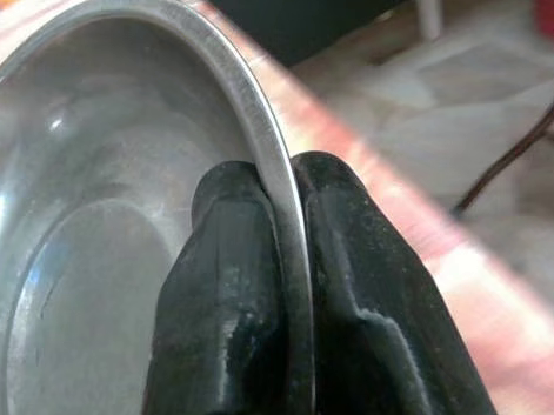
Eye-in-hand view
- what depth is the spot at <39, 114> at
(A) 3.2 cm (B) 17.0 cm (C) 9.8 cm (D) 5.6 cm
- B
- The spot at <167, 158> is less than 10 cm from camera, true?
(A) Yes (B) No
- B
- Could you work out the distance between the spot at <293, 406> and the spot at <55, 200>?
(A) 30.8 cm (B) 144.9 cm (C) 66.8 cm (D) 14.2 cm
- D
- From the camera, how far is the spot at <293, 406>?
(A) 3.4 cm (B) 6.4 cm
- B
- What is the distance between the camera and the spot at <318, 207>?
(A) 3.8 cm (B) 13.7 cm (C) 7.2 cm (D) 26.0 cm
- C
